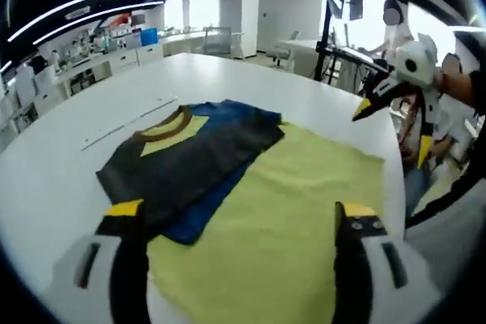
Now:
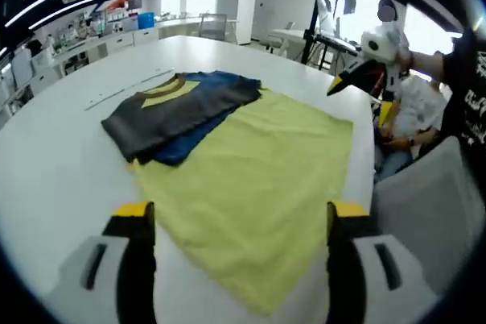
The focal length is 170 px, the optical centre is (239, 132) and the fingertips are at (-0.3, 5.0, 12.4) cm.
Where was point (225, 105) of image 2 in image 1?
[243, 155]
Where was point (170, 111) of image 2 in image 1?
[175, 164]
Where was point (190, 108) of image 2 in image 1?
[199, 159]
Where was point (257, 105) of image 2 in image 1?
[279, 149]
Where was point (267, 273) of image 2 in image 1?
out of view
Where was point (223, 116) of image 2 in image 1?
[241, 170]
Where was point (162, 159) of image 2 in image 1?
[173, 238]
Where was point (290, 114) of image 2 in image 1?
[317, 157]
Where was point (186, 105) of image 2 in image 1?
[194, 155]
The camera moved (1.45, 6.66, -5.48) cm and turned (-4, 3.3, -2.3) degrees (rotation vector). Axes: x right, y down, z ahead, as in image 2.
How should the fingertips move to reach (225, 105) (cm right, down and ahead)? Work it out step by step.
Same point in image 1: (243, 155)
Lens distortion: small
With the camera's turn undone = (243, 155) rotated by (4, -3.3, 2.3) degrees = (233, 143)
Parallax in y = 143 - 105 = 38 px
Pixels from centre = 143 - 132 = 11 px
Depth = (focal length · move down - pixels from centre · move ahead) / parallax = (170 · 6.66 - 11 · (-5.48)) / 38 = (1132.2 - (-60.28)) / 38 = 1192.48 / 38 = 31.4 cm
Right of the camera = (x - centre x) · depth / focal length = (225 - 239) · 31.4 / 170 = -2.6 cm
Down from the camera = (y - centre y) · depth / focal length = (105 - 132) · 31.4 / 170 = -5.0 cm
Offset = (right, down, depth) - fingertips = (-2.6, -5.0, 31.4) - (-0.3, 5.0, 12.4) = (-2.3, -10.0, 19.0) cm
Between the fingers? no
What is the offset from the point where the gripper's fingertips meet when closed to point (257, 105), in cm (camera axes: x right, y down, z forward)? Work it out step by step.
Same point in image 1: (279, 149)
Lens distortion: small
With the camera's turn undone = (279, 149) rotated by (4, -3.3, 2.3) degrees = (268, 138)
Parallax in y = 138 - 105 = 33 px
Pixels from centre = 138 - 132 = 6 px
Depth = (focal length · move down - pixels from centre · move ahead) / parallax = (170 · 6.66 - 6 · (-5.48)) / 33 = (1132.2 - (-32.88)) / 33 = 1165.08 / 33 = 35.3 cm
Right of the camera ≈ 3.6 cm
Down from the camera ≈ -5.7 cm
Offset = (right, down, depth) - fingertips = (3.6, -5.7, 35.3) - (-0.3, 5.0, 12.4) = (3.9, -10.7, 22.9) cm
Between the fingers? no
